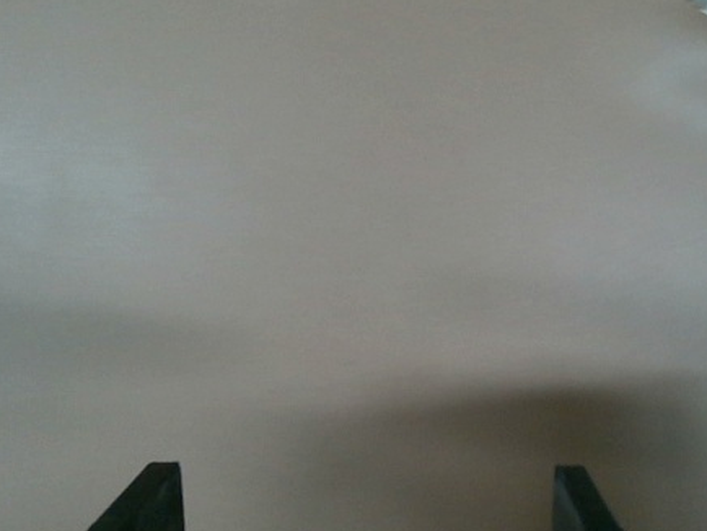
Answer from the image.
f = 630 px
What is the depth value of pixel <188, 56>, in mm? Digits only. 397
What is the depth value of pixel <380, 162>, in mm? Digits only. 399
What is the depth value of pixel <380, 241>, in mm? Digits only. 401
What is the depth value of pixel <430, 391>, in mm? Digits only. 404
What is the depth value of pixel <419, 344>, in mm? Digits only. 403
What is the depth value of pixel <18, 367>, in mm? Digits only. 404
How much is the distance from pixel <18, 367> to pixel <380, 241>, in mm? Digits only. 235
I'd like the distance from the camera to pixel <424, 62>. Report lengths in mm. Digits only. 398
